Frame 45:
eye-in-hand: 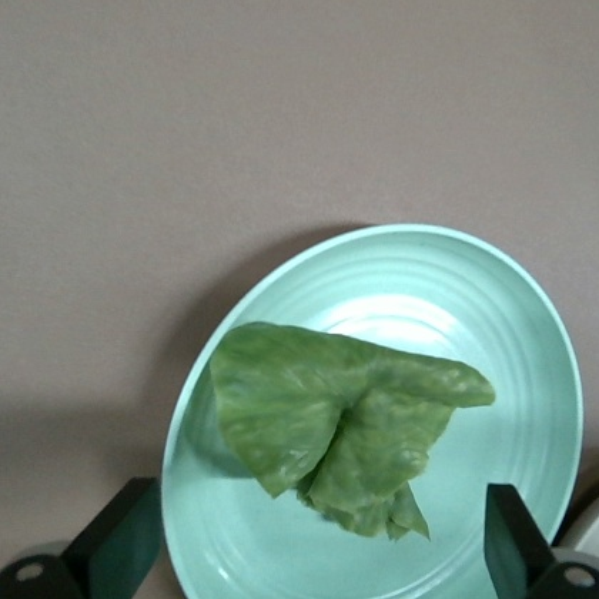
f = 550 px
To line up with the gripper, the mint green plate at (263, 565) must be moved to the right in this image.
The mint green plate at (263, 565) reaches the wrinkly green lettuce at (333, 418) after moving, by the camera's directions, 30 millimeters to the right, 64 millimeters up and 5 millimeters back.
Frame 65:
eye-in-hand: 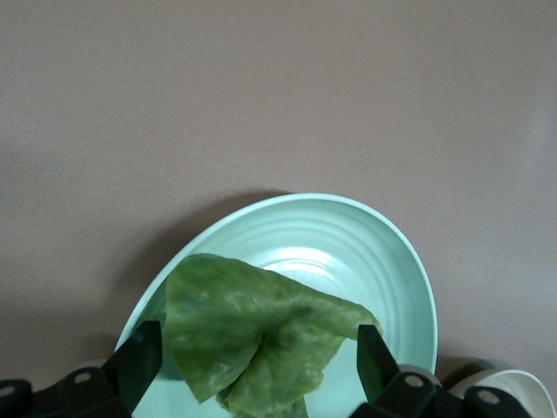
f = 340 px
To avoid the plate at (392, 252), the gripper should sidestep left.
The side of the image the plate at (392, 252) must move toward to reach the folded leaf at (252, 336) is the left.
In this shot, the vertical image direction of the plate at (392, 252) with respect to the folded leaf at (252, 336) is up.
